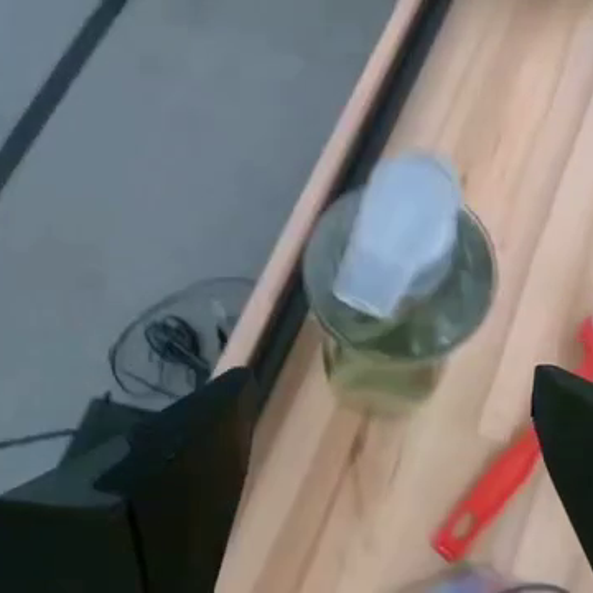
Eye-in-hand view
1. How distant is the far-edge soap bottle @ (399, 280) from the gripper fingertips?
0.039 meters
